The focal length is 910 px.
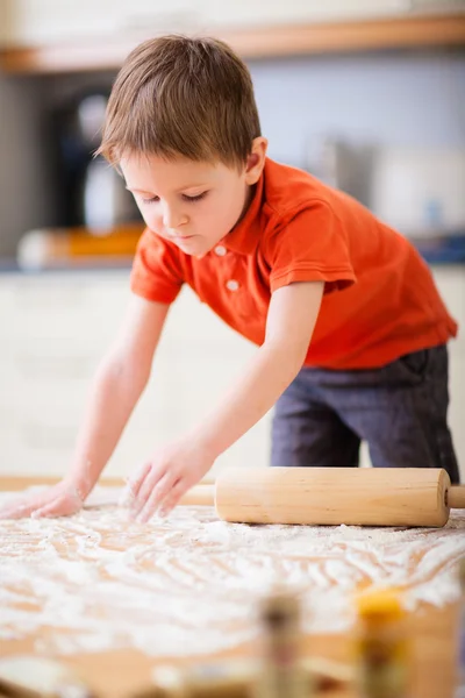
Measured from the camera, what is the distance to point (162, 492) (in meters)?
0.80

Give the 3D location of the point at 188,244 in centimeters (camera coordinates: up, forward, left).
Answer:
(12, 101, 5)

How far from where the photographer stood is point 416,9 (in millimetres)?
2480

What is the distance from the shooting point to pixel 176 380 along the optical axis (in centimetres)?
245

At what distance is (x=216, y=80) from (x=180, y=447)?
0.41m

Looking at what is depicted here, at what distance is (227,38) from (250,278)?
1698 millimetres

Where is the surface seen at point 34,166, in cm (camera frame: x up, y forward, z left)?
(60, 303, 66)

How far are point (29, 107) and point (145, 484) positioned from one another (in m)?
2.45

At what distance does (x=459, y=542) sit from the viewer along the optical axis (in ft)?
2.67

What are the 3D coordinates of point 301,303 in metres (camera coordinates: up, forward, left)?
(0.05, 0.99, -0.07)

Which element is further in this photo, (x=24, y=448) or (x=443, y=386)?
(x=24, y=448)

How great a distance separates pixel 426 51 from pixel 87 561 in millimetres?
2315

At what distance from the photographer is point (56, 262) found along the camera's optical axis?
101 inches

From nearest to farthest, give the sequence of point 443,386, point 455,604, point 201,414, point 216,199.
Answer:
point 455,604 → point 216,199 → point 443,386 → point 201,414

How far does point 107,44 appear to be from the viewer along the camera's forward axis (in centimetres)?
270

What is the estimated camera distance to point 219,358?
241cm

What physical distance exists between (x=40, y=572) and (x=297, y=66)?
2370 mm

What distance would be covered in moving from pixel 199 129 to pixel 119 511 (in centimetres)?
43

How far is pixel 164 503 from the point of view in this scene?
806 millimetres

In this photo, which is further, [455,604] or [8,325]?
[8,325]

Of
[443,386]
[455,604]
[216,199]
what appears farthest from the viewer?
[443,386]

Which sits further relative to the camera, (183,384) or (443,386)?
(183,384)

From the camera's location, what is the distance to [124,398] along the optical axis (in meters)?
1.19
